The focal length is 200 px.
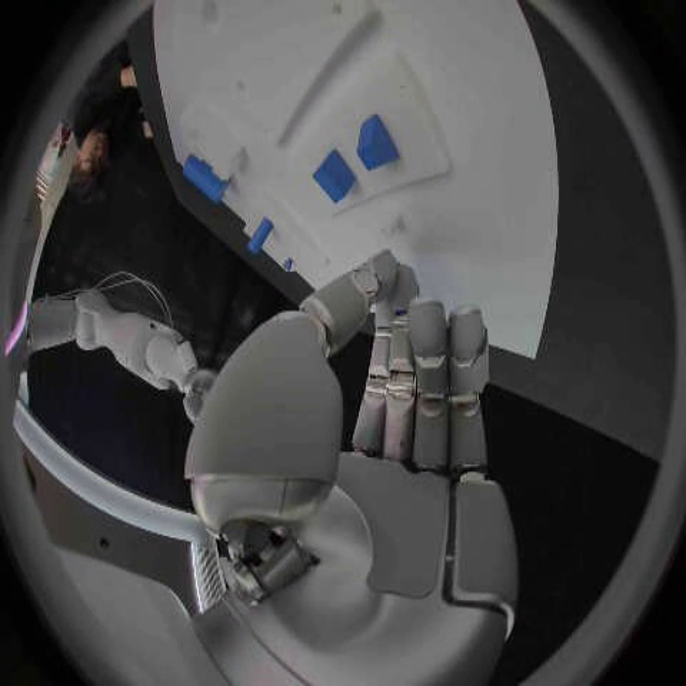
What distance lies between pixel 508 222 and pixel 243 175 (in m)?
0.252

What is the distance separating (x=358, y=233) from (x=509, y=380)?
0.857ft

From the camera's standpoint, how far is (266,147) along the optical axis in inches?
4.91

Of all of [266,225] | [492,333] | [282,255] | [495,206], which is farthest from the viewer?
[282,255]

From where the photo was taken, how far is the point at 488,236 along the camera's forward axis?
0.092m

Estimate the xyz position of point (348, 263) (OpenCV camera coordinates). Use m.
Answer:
(0.001, -0.080, 0.232)

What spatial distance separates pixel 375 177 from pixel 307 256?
6.53 inches

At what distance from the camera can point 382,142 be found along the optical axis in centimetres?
7.3

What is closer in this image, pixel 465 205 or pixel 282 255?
pixel 465 205

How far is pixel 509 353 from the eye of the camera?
0.173 meters

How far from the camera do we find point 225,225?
384mm

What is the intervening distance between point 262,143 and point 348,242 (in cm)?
11.5

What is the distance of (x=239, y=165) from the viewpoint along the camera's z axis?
0.157m

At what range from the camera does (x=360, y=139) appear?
74 mm

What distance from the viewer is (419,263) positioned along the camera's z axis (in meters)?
0.156

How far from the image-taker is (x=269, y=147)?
0.124 m

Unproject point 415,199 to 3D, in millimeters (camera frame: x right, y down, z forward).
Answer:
(44, -74, 106)

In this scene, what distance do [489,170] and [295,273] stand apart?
0.405 meters

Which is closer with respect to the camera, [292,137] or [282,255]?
[292,137]

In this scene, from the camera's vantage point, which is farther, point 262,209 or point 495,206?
point 262,209

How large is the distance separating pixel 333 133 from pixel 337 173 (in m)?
0.020

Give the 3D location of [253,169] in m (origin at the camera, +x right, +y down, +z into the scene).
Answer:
(-0.098, -0.147, 0.157)

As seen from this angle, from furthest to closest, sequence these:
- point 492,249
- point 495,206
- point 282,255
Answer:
point 282,255 > point 492,249 > point 495,206
